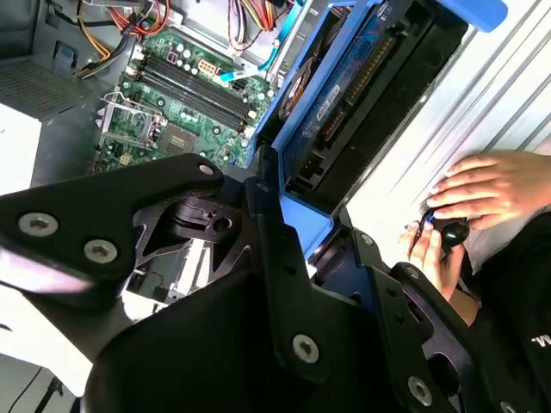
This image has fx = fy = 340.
the spot at pixel <281, 37> camera distance - 32.6 centimeters
the spot at pixel <428, 348> camera distance - 10.5 centimeters
the spot at pixel <52, 149> camera distance - 32.8 centimeters
the spot at pixel <49, 319> camera distance - 6.1 centimeters
the spot at pixel <332, 218> camera distance - 14.0 centimeters
the spot at pixel <414, 308> camera distance - 11.3 centimeters
